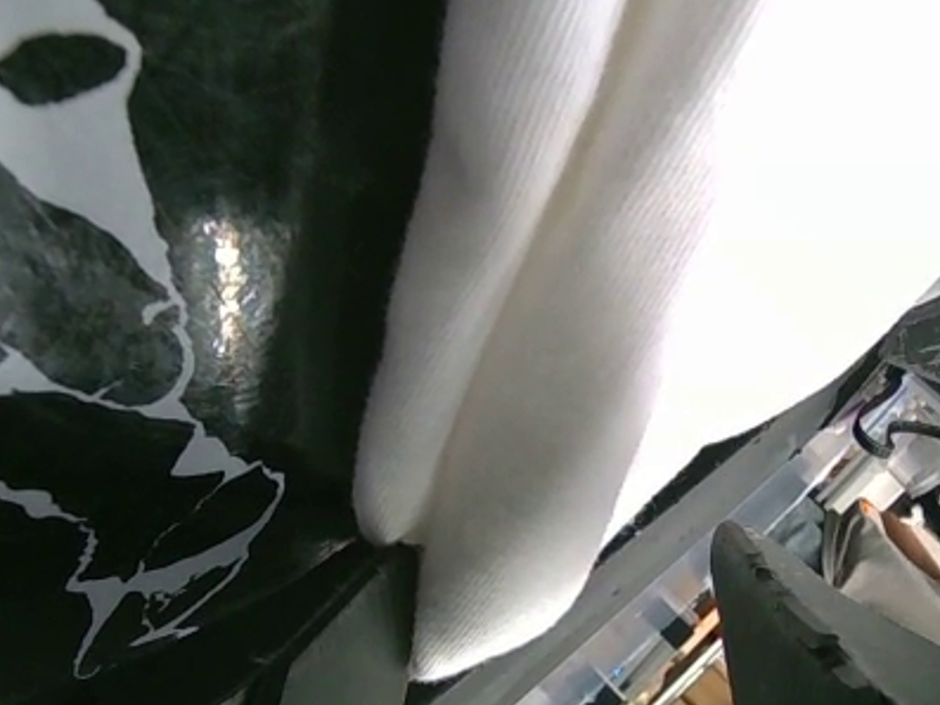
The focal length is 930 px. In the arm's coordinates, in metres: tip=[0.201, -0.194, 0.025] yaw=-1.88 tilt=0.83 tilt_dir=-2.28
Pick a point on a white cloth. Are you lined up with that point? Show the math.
White cloth: at (751, 79)
Going straight down, the gripper lands at: (480, 461)
Gap right in the picture ≈ 0.020 m
Gap up in the picture ≈ 0.087 m
Picture right, in the arm's axes = (cos(yaw), sin(yaw)) = (cos(-1.88), sin(-1.88)) = (-0.304, -0.953)
Picture up, in the arm's axes = (-sin(yaw), cos(yaw)) = (0.953, -0.304)
Move = gap right * picture right + gap up * picture up = 0.020 * (-0.304, -0.953) + 0.087 * (0.953, -0.304) = (0.077, -0.046) m
Goal = tip + move = (0.201, -0.194) + (0.077, -0.046) = (0.278, -0.240) m
Length of the move = sqrt(0.077^2 + (-0.046)^2) = 0.090 m
Lined up (within 0.02 m)? 0.090 >= 0.02, so no
